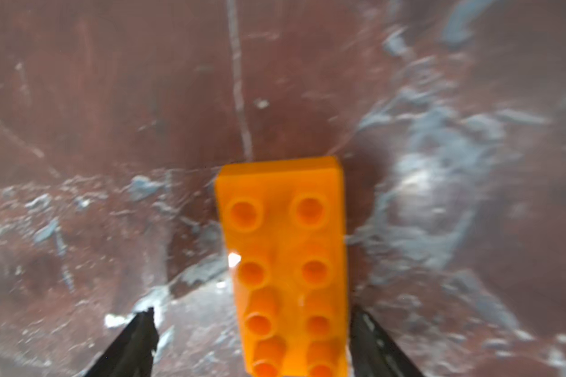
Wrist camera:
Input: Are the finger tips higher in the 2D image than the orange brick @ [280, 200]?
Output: No.
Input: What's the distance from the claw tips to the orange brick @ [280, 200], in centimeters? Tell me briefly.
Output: About 4.5 cm from the orange brick @ [280, 200].
